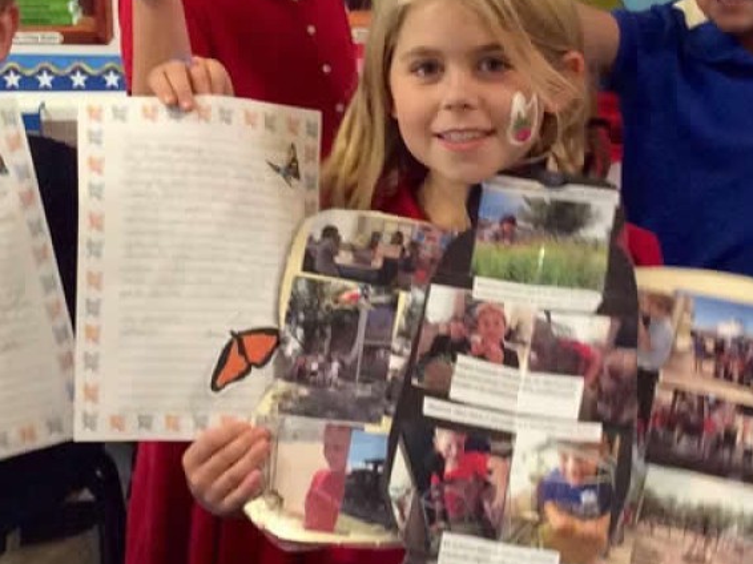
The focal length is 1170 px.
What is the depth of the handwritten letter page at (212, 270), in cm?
100.7
